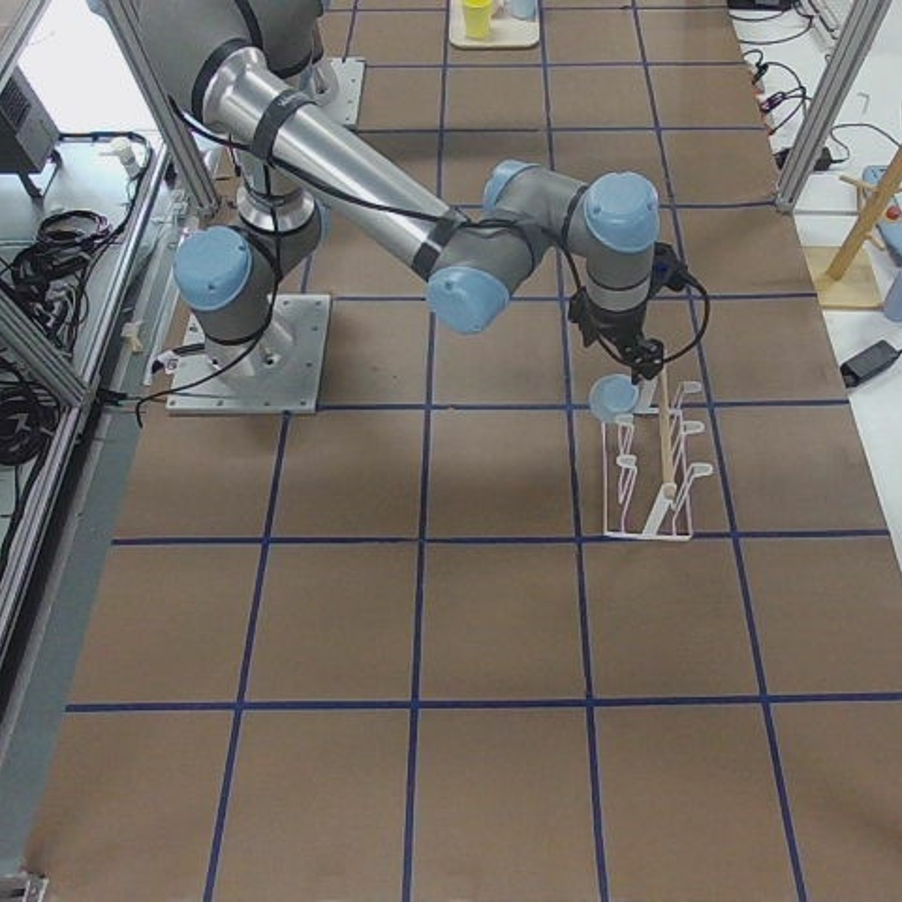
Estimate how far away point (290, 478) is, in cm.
111.6
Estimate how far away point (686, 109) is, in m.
1.57
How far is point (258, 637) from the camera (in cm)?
98.8
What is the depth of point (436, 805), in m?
0.89
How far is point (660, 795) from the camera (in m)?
0.89
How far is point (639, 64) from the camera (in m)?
1.65
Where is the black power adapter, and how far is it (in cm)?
(867, 363), 128.5 cm
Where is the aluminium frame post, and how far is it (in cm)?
(855, 40), 110.6 cm
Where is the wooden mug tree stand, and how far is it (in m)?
(852, 273), 1.399 m
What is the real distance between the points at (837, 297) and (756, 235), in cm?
20.5
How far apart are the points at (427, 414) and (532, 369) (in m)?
0.20
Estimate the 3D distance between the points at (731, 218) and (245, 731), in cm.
125.6
